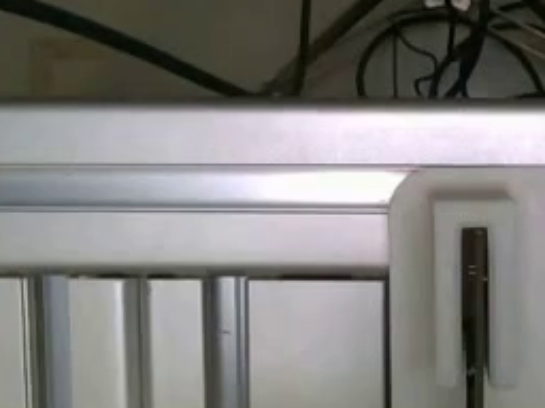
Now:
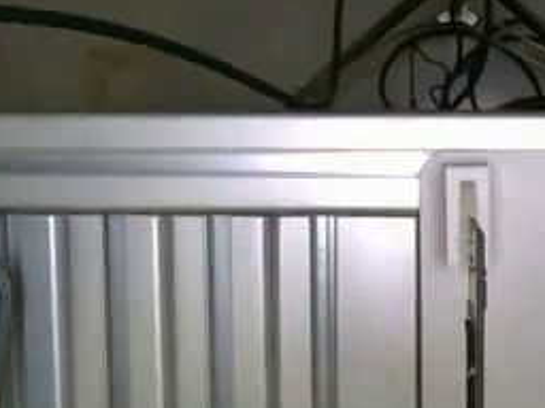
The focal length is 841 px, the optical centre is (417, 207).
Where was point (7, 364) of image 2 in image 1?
out of view
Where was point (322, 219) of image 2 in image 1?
[224, 284]
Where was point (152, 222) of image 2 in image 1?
out of view
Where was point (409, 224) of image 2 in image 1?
[372, 291]
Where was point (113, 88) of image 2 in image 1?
[58, 82]
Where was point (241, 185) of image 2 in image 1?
[86, 226]
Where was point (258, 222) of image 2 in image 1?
[116, 287]
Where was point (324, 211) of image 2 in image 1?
[228, 269]
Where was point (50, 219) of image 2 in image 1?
out of view
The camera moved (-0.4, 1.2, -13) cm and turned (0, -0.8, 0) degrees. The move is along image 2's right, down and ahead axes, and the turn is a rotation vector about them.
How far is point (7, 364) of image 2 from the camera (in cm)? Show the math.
Match in image 1: out of view, so can't triangulate
Depth ≈ 32.1 cm
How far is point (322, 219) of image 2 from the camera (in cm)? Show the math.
Match in image 1: (224, 284)
Lens distortion: small
With the camera's turn undone = (224, 284) rotated by (0, 0.8, 0) degrees = (236, 284)
Disparity in x = 236 − 322 = -86 px
Pixels from centre = 236 − 417 = -181 px
Depth = (focal length × move right − pixels from centre × move ahead) ÷ disparity = (841 × (-0.4) − (-181) × (-13)) ÷ (-86) = (-336.4 − 2353) ÷ (-86) = -2689.4 ÷ (-86) = 31.3 cm
